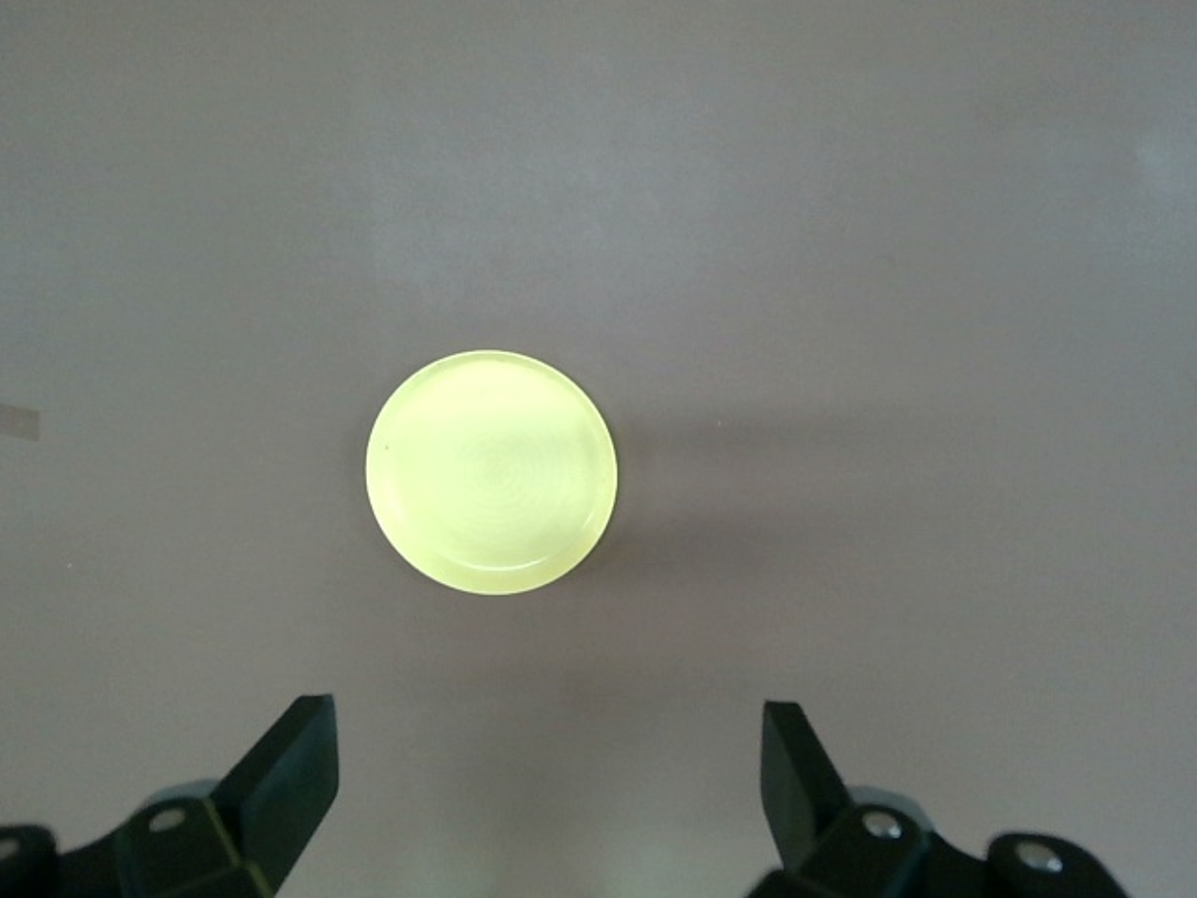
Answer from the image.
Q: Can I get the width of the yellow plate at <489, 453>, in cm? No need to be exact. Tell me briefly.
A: The true width of the yellow plate at <489, 453> is 18 cm.
